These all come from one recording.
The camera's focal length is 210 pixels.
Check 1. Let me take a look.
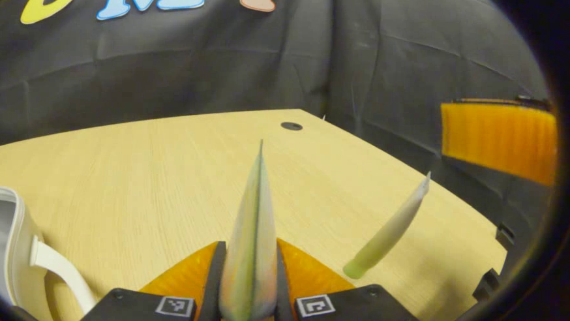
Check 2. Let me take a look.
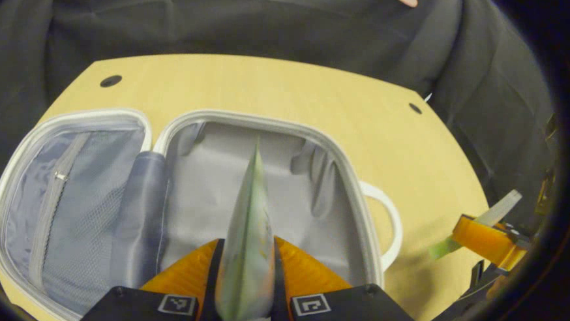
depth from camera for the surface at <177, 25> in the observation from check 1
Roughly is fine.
Roughly 53 cm
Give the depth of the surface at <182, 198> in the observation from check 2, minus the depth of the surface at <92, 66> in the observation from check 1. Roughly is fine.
-20 cm
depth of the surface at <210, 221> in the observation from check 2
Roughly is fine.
Roughly 22 cm
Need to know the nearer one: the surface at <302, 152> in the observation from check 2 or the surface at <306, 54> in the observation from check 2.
The surface at <302, 152> in the observation from check 2
